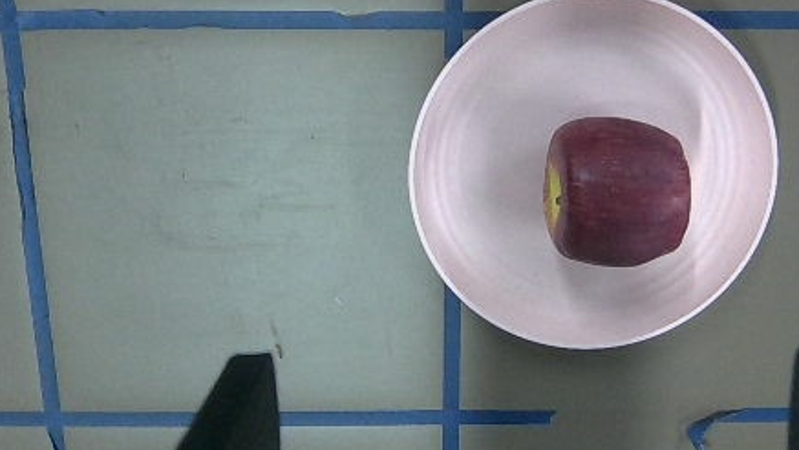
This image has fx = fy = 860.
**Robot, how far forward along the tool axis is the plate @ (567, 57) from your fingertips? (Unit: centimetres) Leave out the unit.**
31.9

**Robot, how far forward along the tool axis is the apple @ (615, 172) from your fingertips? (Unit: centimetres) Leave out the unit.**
24.7

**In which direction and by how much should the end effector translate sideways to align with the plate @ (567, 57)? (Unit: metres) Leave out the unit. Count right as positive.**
0.034

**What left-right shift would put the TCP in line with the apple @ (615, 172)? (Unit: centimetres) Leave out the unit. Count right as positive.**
5.1

